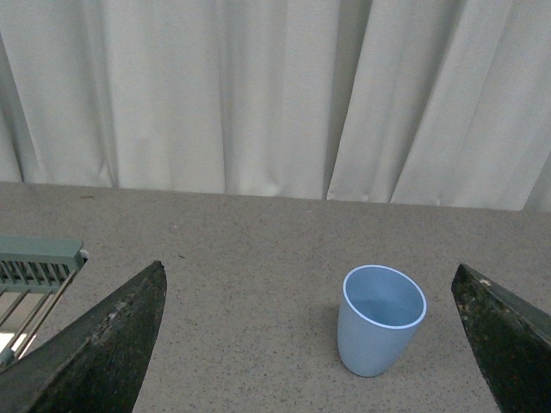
<question>Looking at the image, how far left or right of the fingertips is the blue cup?
A. left: 112 mm
B. right: 112 mm</question>
<answer>B</answer>
<question>Along the direction of approach, how far does the blue cup lie ahead of the tips?
A. 62 mm
B. 111 mm
C. 199 mm</question>
<answer>C</answer>
